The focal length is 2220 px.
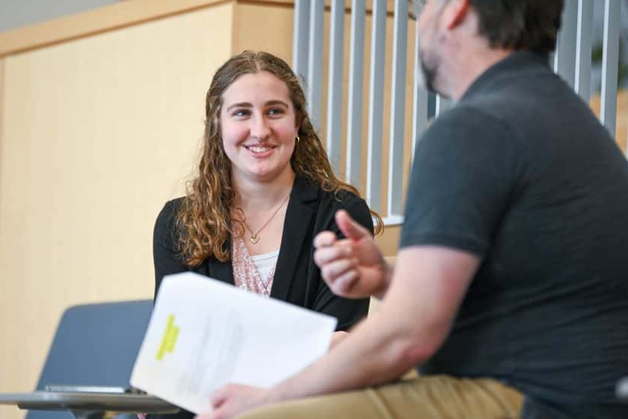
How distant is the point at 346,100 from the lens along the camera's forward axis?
7.09 m

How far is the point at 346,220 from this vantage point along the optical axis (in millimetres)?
2952

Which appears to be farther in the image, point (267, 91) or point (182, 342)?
point (267, 91)

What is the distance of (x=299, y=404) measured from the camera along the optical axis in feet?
8.48

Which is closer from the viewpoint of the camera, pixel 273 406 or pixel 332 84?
pixel 273 406

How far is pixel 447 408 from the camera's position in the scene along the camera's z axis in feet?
8.51

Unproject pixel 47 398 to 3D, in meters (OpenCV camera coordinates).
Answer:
(-0.43, 0.30, 3.56)

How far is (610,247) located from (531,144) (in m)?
0.16

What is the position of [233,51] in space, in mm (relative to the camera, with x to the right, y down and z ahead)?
(-249, -485, 6843)

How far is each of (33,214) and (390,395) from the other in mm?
5461

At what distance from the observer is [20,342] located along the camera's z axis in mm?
7888

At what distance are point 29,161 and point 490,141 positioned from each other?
18.3 ft

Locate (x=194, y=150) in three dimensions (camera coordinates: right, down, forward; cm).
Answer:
(-38, -19, 701)

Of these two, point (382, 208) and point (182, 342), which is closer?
point (182, 342)

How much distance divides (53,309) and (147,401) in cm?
410

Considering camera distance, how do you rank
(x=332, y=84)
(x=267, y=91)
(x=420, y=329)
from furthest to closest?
(x=332, y=84), (x=267, y=91), (x=420, y=329)

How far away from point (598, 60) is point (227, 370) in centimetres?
495

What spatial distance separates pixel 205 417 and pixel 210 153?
2.49m

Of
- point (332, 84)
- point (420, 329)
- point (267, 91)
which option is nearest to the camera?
point (420, 329)

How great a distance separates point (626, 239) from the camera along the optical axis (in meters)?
2.69

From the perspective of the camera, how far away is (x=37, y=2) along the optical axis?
42.2 feet

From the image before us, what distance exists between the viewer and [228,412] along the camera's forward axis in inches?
107

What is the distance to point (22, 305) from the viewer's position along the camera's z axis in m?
7.93
